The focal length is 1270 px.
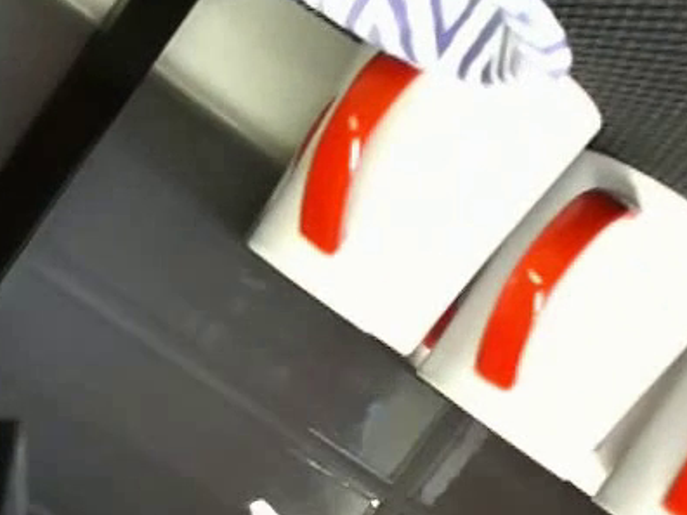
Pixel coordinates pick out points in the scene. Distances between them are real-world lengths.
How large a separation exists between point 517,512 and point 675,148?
0.317 m

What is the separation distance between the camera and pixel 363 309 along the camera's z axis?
46.4 cm

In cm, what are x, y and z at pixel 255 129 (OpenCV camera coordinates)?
(-4.2, -6.0, 60.4)

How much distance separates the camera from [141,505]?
62.7cm

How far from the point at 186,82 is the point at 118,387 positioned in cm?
15.0

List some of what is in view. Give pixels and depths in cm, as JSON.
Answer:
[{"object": "dark post", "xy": [42, 176], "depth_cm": 56.2}]

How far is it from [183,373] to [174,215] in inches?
3.14

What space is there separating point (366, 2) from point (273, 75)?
21.2 cm

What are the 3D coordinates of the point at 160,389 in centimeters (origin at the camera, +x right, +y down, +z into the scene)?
(-9.0, 6.4, 61.6)

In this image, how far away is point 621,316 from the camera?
49.3 centimetres

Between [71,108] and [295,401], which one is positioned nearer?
[71,108]

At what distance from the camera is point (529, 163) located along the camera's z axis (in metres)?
0.461

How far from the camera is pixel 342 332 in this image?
648 mm

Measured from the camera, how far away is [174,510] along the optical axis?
2.085 ft

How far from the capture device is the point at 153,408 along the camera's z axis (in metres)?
0.618

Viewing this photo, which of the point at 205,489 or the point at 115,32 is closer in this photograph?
the point at 115,32

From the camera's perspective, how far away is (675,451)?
1.838 feet
